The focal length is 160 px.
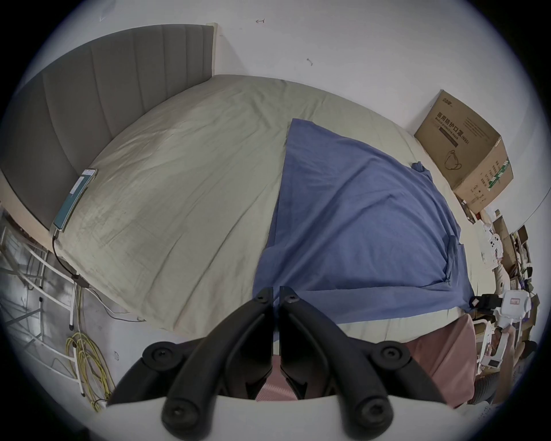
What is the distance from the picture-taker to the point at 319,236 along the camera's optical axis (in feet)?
0.73

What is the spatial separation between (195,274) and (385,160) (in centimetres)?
53.9

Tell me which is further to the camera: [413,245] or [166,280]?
[413,245]

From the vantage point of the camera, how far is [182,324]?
0.14 meters

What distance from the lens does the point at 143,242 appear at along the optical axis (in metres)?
0.17

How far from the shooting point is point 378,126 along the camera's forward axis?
0.60 meters

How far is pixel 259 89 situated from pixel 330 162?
0.54m

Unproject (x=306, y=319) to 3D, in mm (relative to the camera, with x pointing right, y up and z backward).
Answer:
(15, -48, -70)

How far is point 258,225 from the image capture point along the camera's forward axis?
218mm

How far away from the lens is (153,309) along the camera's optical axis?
0.14 metres

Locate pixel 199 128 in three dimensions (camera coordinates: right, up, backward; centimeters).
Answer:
(-18.4, 22.6, -32.8)

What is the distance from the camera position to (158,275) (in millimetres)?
159

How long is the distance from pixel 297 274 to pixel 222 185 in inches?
6.78

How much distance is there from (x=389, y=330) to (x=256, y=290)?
0.681 feet

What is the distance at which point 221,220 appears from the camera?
0.21 m

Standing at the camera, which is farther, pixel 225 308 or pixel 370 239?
pixel 370 239

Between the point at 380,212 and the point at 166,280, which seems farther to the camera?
the point at 380,212
